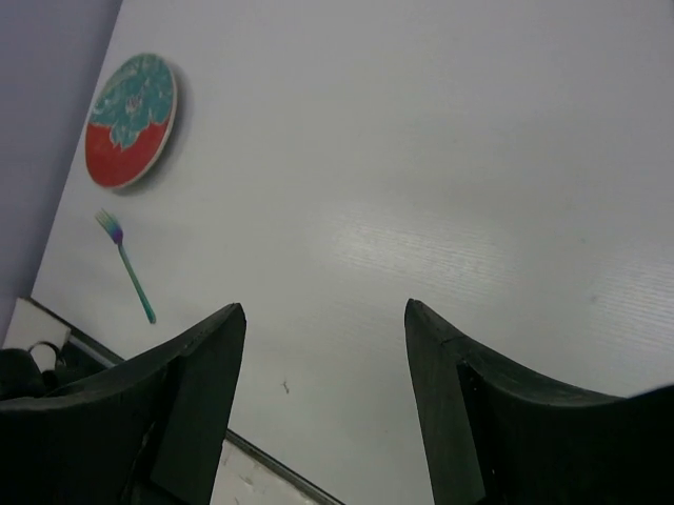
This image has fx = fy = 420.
> nearer the camera? the plate seen at 132,121 or pixel 390,231
Reply in plain English.
Pixel 390,231.
> What's the depth to pixel 294,178? Measure in centimetres. Reply in plain English.
Roughly 45.0 cm.
> Between pixel 639,379 and pixel 565,123, what's closest to the camera? Reply in plain English.
Pixel 639,379 is closest.
> Which one is closer to the lens, pixel 226,369 or pixel 407,290, in this image? Reply in plain English.
Closer: pixel 226,369
> What depth does the camera see pixel 649,145 at? Measure in centimetres. Reply in plain English.
Pixel 649,145 sits about 29.5 cm away.
